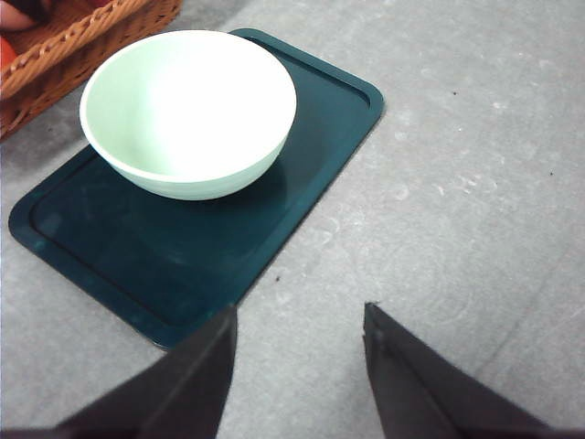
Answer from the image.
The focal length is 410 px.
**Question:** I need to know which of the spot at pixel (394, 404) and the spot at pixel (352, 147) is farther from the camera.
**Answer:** The spot at pixel (352, 147).

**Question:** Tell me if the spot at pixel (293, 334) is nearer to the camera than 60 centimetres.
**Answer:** Yes.

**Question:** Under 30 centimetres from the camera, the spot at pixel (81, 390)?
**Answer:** Yes.

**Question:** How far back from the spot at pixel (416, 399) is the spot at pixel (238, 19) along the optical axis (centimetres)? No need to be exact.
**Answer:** 32 centimetres.

